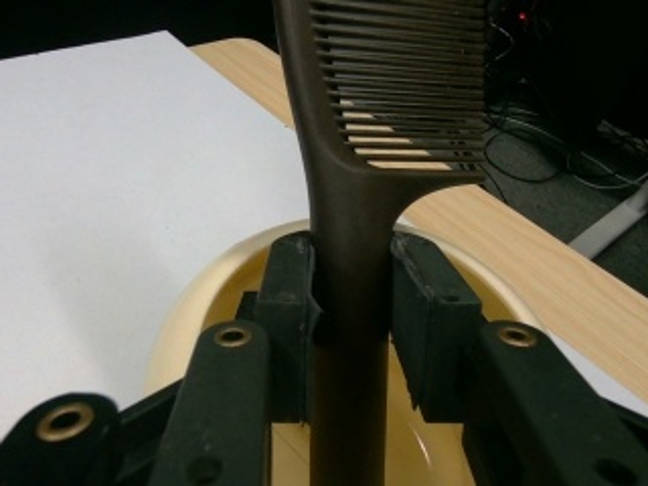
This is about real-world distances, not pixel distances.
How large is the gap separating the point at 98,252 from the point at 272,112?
19.7cm

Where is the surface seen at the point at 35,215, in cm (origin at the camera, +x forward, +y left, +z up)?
(24.6, 16.5, 1.6)

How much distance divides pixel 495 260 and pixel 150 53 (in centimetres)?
34.4

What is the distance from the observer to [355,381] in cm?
9.6

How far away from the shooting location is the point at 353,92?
91mm

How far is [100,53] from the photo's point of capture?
386 mm

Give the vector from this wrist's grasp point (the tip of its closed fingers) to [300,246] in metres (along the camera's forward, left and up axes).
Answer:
(-0.018, 0.011, 0.006)

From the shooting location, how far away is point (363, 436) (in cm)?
9.8

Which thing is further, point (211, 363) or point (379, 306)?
point (379, 306)

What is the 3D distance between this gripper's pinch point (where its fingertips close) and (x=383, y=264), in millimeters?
20

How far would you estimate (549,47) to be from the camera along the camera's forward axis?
1517 millimetres

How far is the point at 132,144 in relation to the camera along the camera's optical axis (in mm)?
301

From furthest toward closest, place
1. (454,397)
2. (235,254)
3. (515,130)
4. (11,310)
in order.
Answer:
(515,130), (11,310), (235,254), (454,397)

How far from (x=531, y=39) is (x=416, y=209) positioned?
5.351 feet

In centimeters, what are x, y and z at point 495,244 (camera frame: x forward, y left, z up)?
(29.7, -11.4, -0.1)

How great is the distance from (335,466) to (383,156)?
0.07 meters

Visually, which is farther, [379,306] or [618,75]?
[618,75]

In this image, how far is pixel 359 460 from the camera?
0.10 metres

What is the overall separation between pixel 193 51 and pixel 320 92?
1.369 feet

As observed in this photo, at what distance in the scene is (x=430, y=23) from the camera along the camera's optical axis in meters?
0.09

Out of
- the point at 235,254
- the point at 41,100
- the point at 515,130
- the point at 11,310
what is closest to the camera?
the point at 235,254

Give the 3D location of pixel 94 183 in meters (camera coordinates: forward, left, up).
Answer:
(0.270, 0.143, 0.037)

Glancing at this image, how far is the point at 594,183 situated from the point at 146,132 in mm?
1584

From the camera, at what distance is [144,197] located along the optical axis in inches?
10.49

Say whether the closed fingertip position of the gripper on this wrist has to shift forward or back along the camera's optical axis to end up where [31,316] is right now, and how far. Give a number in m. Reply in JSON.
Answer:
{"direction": "forward", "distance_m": 0.089}

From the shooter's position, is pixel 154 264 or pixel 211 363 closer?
pixel 211 363

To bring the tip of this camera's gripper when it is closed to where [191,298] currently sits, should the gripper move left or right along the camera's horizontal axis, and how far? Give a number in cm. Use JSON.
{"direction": "left", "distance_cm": 3.7}
